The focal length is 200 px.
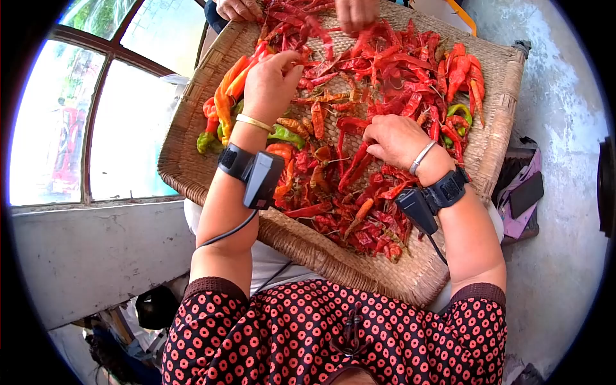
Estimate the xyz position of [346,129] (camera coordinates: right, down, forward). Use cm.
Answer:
(6.0, -10.1, 33.0)

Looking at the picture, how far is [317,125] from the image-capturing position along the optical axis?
0.34 meters

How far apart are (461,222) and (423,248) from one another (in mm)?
122

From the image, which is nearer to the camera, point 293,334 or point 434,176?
point 293,334

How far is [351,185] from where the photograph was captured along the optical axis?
13.98 inches

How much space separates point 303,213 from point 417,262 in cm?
22.7

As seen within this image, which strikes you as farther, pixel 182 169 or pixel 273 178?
pixel 182 169

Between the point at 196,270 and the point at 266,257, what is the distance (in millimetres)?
174

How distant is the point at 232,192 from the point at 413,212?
0.23m

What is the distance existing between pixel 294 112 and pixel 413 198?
26.2 centimetres

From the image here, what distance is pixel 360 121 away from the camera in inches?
12.18

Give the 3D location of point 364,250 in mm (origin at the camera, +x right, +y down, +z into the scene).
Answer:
(99, 121, 356)

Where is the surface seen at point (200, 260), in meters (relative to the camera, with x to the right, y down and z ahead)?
(-0.147, 0.095, 0.215)

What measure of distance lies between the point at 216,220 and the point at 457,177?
1.023 feet

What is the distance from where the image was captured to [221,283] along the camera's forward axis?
0.20m

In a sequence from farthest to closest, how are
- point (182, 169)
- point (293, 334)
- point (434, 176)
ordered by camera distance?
point (182, 169), point (434, 176), point (293, 334)

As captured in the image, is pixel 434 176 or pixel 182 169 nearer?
pixel 434 176

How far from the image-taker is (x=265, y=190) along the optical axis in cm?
22.5

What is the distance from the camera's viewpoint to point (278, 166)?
0.22 metres

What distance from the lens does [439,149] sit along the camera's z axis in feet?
0.68

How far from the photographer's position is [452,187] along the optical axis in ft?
0.63

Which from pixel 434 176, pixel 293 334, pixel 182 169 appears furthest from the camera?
pixel 182 169

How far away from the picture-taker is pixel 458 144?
0.27 metres
